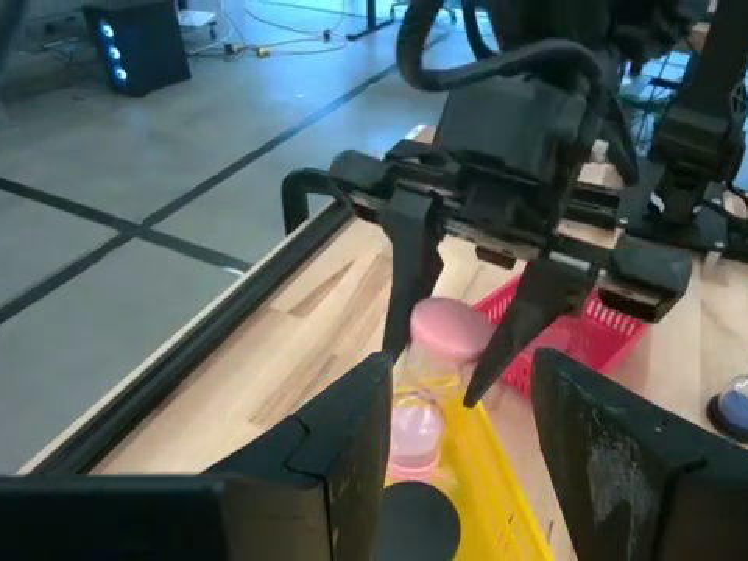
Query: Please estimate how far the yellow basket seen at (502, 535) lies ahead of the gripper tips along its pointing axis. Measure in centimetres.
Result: 14.4 cm
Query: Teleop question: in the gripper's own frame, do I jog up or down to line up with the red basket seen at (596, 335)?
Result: down
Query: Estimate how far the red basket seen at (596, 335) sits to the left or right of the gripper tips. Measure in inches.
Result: 6.0 in to the right
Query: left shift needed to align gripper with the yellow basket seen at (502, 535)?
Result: no
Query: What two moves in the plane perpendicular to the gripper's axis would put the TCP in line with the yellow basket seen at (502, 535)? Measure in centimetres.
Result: 4.0 cm to the right / 19.6 cm down
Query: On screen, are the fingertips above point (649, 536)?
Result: yes
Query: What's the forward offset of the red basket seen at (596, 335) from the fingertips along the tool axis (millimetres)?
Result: 333 mm
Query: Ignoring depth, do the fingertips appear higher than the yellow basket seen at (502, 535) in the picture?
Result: yes
